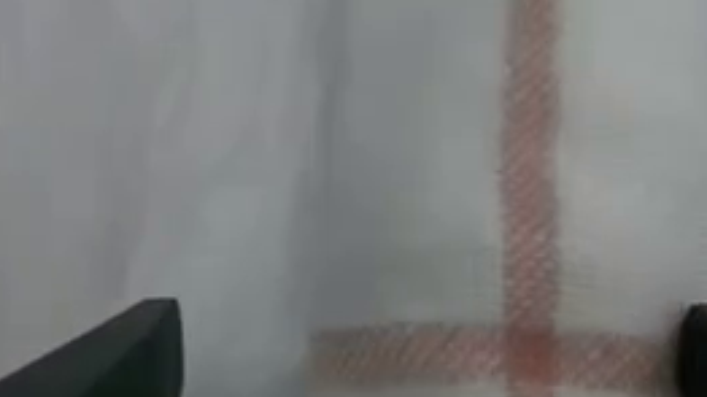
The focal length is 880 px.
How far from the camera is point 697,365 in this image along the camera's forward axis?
0.102 metres

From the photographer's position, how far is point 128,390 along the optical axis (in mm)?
86

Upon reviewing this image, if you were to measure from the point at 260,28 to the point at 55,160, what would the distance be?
4.2 cm

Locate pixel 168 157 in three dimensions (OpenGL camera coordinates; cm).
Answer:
(-3.2, 0.7, -14.9)

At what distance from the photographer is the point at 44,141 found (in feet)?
0.489

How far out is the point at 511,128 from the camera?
0.115 meters

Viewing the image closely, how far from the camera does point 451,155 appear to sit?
0.381 feet

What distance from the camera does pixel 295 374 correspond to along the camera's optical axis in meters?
0.140

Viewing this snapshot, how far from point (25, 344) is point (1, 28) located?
5.6 centimetres

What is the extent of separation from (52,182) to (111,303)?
0.92 inches

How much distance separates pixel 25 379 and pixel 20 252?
0.069 m

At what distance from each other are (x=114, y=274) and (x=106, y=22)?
0.045 m

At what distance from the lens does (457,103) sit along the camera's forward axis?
0.118 metres

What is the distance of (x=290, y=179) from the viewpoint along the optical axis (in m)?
0.148

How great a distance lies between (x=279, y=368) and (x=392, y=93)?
0.048 meters

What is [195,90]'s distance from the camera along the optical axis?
0.153m

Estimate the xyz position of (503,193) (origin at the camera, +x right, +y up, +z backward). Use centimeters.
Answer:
(1.9, 0.1, -11.2)

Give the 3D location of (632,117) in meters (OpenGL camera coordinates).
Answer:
(0.037, 0.011, -0.114)
